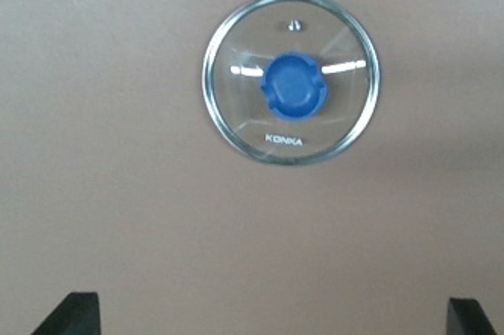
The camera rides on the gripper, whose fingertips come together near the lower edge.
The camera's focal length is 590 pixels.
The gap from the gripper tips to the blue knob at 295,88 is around 370 millimetres.
